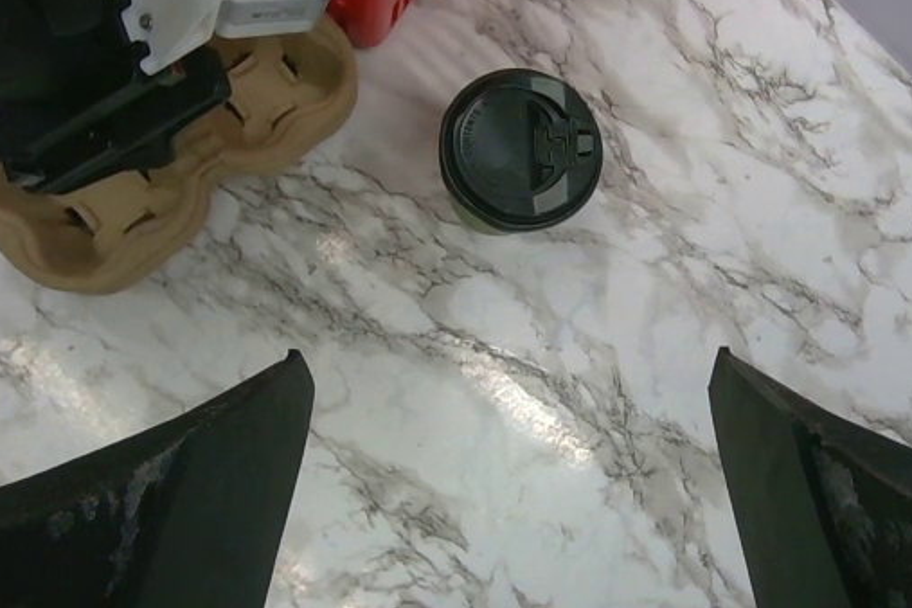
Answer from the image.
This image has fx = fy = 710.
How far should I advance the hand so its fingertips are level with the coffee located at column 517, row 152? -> approx. 21.3 centimetres
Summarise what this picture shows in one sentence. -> A wrist or gripper camera looks down at a marble-patterned surface with a black-lidded cup, a brown moulded cup carrier partly covered by black and white equipment, part of a red object, and two dark gripper fingers in the lower corners.
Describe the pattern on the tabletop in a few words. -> white marble with grey-brown veins
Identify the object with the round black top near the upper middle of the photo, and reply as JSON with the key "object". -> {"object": "lidded takeaway cup"}
